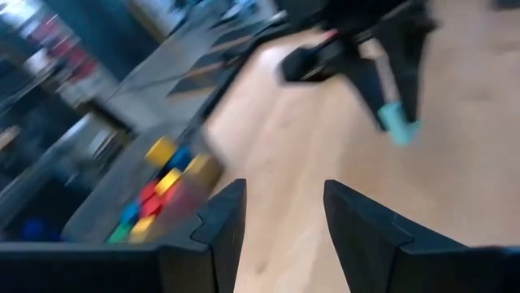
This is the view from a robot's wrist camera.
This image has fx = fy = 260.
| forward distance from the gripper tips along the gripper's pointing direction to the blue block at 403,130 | 108 millimetres |
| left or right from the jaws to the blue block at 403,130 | right |
